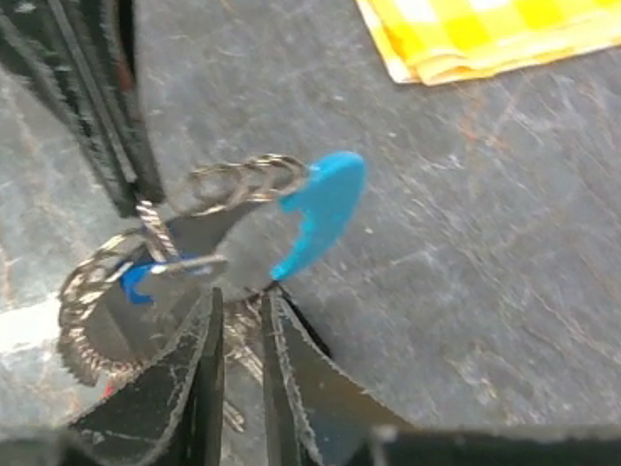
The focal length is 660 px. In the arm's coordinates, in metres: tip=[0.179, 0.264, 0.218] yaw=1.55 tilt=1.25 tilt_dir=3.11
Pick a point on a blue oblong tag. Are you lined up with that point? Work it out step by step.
Blue oblong tag: pixel (135, 287)
Where the gripper would land, going straight down: (236, 411)
Gap right in the image ≈ -0.028 m
Gap up in the image ≈ 0.013 m
Image right, in the arm's axes = (cos(yaw), sin(yaw)) = (cos(1.55), sin(1.55)) = (0.021, 1.000)
Image up, in the arm's axes = (-sin(yaw), cos(yaw)) = (-1.000, 0.021)
Move = gap right × image right + gap up × image up = -0.028 × (0.021, 1.000) + 0.013 × (-1.000, 0.021) = (-0.014, -0.028) m
Target = tip + move = (0.179, 0.264) + (-0.014, -0.028) = (0.165, 0.236) m
Distance to move = √((-0.014)² + (-0.028)²) = 0.031 m
Lined up (within 0.02 m)? 0.031 ≥ 0.02, so no
